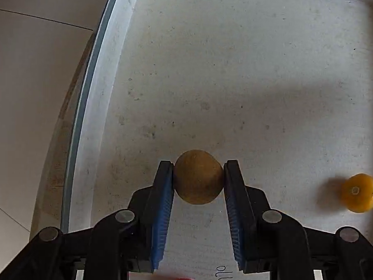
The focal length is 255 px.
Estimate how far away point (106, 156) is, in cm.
14.2
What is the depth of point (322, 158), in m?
0.138
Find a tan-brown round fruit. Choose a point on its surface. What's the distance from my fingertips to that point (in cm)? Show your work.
Where the fingertips would meet: at (198, 168), depth ≈ 13.1 cm
Tan-brown round fruit: at (199, 177), depth ≈ 10.8 cm
Forward = object depth − fingertip depth = 10.8 − 13.1 = -2.3 cm
Right of the fingertips ≈ 0.0 cm
Down from the fingertips ≈ -0.2 cm
Straight-line distance = √(forward² + right² + down²) = √((-2.3)² + 0.0² + (-0.2)²) = 2.3 cm
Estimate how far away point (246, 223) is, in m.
0.072
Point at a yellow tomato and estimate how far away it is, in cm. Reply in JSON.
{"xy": [358, 192], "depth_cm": 11.6}
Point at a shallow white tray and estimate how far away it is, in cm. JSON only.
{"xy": [279, 52], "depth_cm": 15.3}
